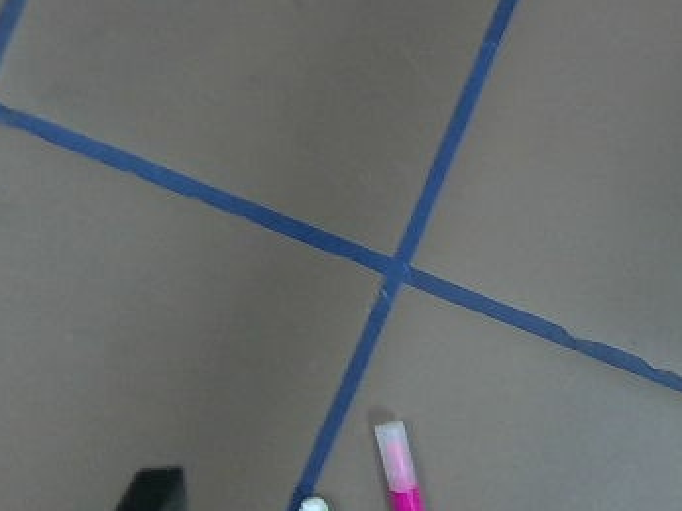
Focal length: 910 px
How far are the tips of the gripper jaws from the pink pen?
Roughly 13.9 inches
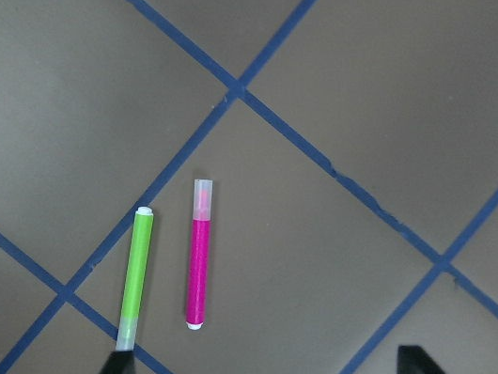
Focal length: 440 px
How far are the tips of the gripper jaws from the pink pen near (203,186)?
Roughly 9.1 inches
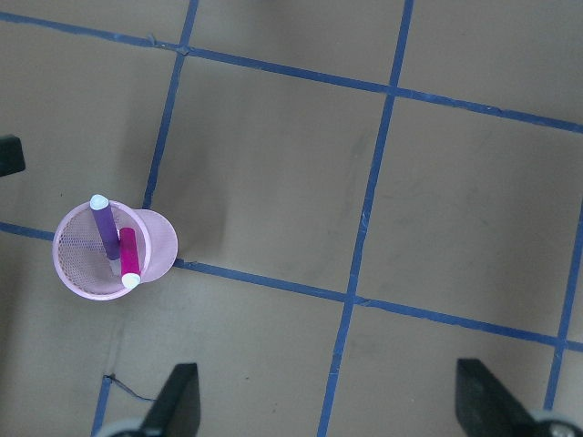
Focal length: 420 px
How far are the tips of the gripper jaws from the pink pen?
Roughly 11.2 inches
